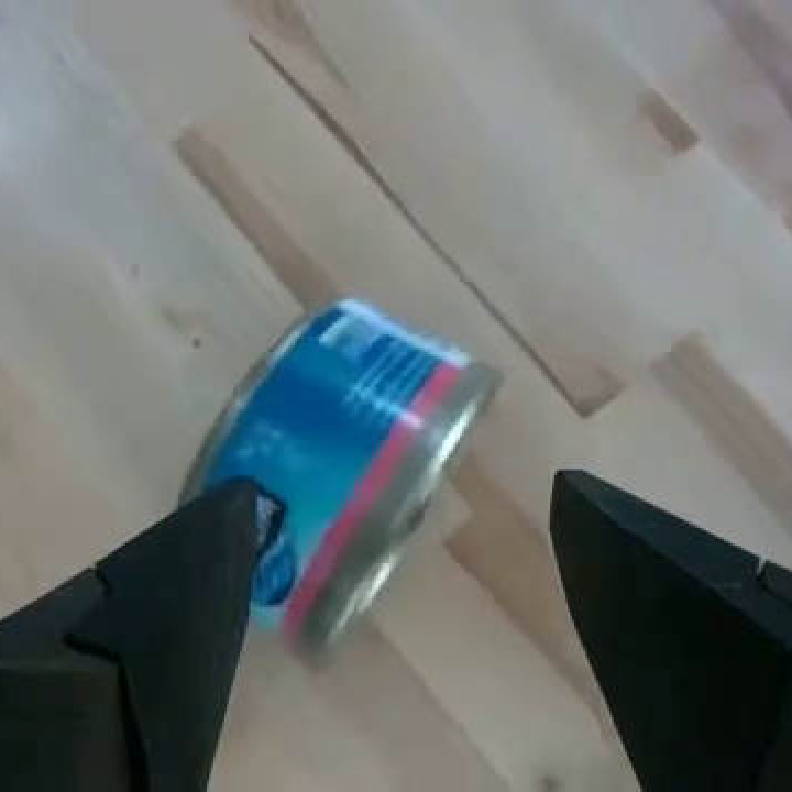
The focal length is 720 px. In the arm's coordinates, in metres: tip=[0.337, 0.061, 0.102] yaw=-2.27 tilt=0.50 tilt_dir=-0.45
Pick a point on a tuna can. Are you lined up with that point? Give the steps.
Tuna can: pixel (357, 405)
Going straight down, the gripper lands at: (425, 507)
Gap right in the image ≈ -0.014 m
Gap up in the image ≈ 0.020 m
Image right, in the arm's axes = (cos(yaw), sin(yaw)) = (cos(-2.27), sin(-2.27)) = (-0.644, -0.765)
Image up, in the arm's axes = (-sin(yaw), cos(yaw)) = (0.765, -0.644)
Move = gap right × image right + gap up × image up = -0.014 × (-0.644, -0.765) + 0.020 × (0.765, -0.644) = (0.024, -0.002) m
Target = tip + move = (0.337, 0.061) + (0.024, -0.002) = (0.361, 0.059) m
Distance to move = √(0.024² + (-0.002)²) = 0.024 m
Lined up (within 0.02 m)? 0.024 ≥ 0.02, so no
